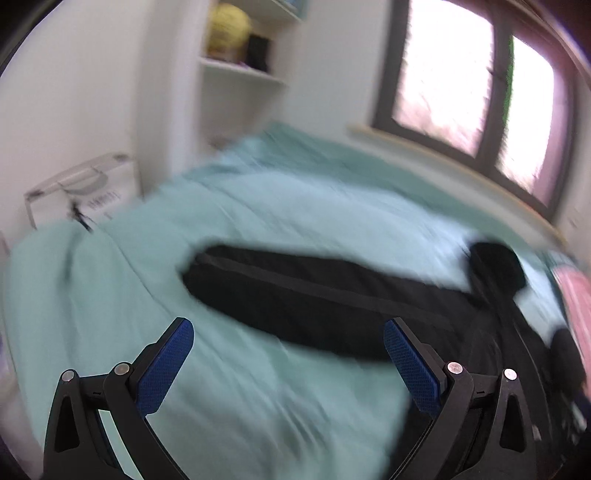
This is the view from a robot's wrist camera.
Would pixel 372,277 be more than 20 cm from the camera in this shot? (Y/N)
Y

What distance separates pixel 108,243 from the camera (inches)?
Looks like 14.4 in.

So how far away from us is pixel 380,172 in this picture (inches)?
The depth is 32.9 in.

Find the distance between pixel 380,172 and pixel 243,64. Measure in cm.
Approximately 74.4 cm.

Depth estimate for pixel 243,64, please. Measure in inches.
Around 27.9 in.

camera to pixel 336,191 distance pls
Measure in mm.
Its depth is about 738 mm.

